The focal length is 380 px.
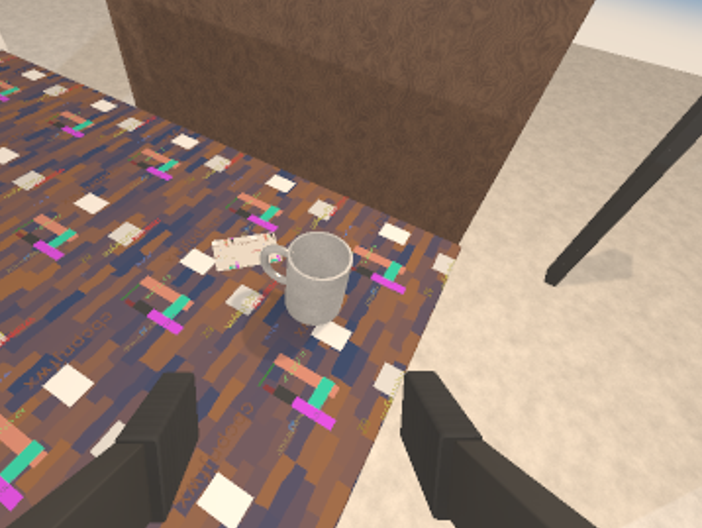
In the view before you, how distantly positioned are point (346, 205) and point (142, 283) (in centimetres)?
31.2

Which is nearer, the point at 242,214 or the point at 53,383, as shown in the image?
the point at 53,383

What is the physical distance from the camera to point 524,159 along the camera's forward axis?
2453mm

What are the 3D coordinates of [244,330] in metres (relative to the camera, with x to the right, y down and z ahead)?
(-0.125, 0.077, 0.422)

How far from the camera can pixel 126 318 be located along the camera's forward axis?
40.4 cm

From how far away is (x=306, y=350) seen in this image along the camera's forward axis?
42.0 centimetres

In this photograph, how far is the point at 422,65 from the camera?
0.734m

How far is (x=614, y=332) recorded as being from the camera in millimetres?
1679

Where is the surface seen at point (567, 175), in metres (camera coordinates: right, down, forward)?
(1.230, -0.508, 2.406)

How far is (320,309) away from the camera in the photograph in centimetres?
41.8

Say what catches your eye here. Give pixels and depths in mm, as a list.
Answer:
- mug (318,262): 458 mm
- card (242,252): 495 mm

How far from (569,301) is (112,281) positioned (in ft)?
5.885

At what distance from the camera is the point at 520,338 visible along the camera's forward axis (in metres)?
1.577

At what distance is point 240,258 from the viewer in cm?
48.8

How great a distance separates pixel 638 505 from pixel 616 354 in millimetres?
547

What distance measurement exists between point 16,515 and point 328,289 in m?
0.329
